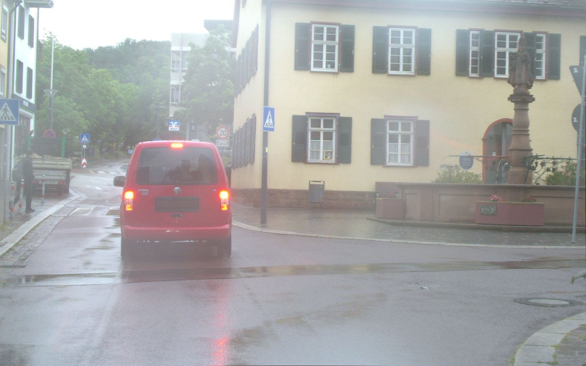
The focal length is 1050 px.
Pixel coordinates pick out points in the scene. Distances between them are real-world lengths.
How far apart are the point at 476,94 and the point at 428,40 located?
95.4 inches

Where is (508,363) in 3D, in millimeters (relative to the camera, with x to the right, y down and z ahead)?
(1714, 1440, 8230)

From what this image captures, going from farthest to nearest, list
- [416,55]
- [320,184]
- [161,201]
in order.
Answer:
1. [416,55]
2. [320,184]
3. [161,201]

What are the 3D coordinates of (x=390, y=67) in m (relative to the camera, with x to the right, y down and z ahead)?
(3.32, -3.72, 35.09)

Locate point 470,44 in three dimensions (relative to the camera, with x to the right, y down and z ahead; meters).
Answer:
(6.08, -4.56, 35.44)

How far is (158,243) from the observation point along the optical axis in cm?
1632

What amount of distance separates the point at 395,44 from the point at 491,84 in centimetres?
359

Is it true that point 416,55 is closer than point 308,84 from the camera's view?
No

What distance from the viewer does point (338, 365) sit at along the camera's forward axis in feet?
26.2

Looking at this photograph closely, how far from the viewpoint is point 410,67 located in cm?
3531

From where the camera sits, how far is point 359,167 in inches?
1376

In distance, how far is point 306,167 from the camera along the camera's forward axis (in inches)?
1368

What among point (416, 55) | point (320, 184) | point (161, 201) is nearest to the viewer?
point (161, 201)

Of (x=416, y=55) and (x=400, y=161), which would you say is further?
(x=416, y=55)

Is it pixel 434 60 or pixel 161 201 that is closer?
pixel 161 201

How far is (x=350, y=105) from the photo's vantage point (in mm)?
34990

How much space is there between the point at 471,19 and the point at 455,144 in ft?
14.0

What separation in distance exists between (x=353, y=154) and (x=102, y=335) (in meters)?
26.0

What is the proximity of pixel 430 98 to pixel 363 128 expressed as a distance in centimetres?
252

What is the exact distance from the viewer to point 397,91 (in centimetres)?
3517

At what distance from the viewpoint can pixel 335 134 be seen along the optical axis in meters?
40.0

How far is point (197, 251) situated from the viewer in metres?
15.7

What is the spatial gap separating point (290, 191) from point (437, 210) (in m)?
10.1
